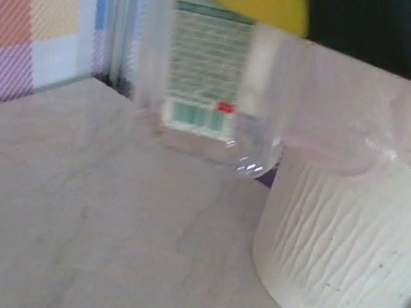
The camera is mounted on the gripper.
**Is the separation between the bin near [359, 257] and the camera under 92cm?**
Yes.

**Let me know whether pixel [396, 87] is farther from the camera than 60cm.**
No.

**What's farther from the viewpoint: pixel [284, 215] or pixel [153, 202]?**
Pixel [153, 202].

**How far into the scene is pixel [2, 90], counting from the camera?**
67.7cm.

